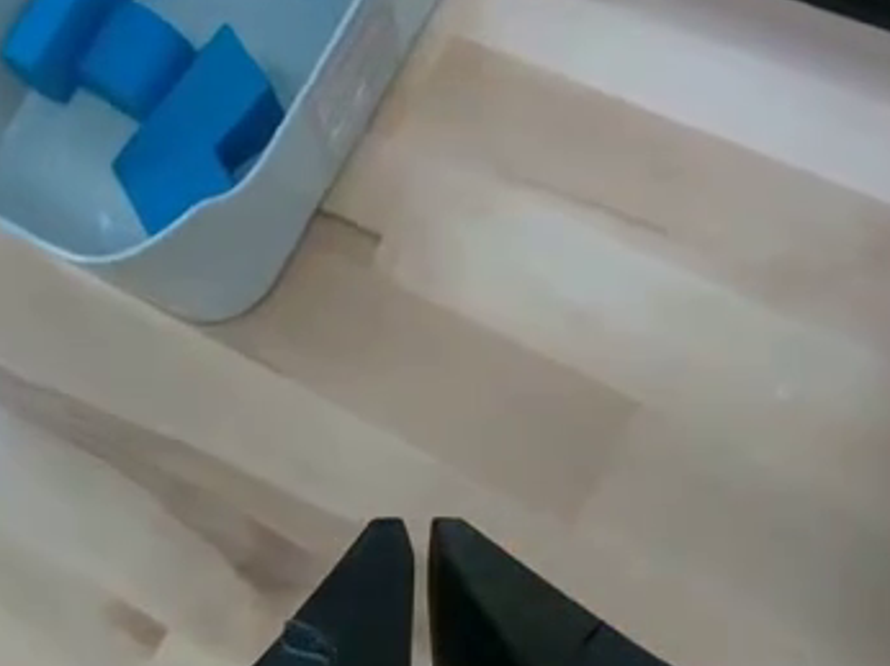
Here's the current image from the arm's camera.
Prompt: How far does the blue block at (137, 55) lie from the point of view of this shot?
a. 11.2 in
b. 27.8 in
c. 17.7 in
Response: a. 11.2 in

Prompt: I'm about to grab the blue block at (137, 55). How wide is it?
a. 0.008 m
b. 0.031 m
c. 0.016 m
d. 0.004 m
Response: b. 0.031 m

